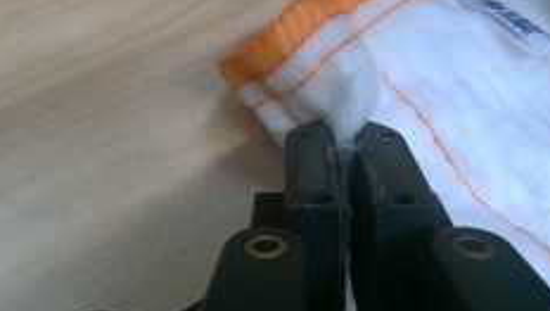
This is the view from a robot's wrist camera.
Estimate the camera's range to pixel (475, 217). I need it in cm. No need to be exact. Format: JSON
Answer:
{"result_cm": 10}
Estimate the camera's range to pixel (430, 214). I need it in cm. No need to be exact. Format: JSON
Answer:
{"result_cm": 7}
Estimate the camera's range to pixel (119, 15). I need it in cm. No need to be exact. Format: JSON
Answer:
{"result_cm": 12}
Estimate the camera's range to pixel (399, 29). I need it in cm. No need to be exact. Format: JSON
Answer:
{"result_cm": 11}
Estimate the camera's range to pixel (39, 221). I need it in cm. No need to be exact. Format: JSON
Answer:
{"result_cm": 10}
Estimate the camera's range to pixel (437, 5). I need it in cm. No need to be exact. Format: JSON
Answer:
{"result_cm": 12}
